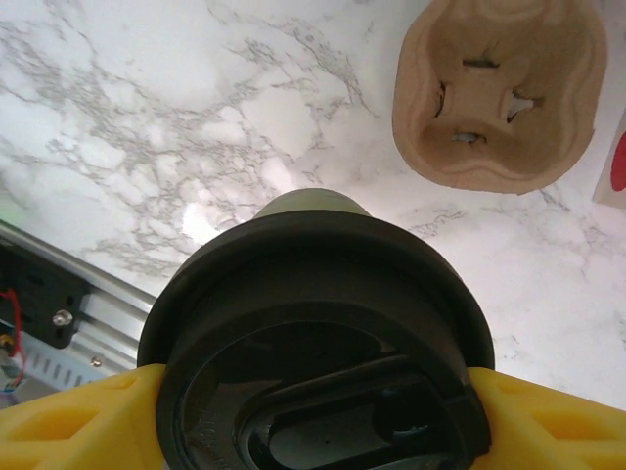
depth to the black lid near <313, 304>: 6.9 cm.
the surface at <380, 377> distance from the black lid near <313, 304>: 2.1 cm.
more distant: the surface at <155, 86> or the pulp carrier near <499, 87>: The surface at <155, 86>.
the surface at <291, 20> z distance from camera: 26.6 cm.
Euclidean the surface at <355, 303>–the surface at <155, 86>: 28.3 cm.
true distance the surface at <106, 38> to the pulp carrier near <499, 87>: 28.1 cm.
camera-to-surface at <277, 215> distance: 8.4 cm.
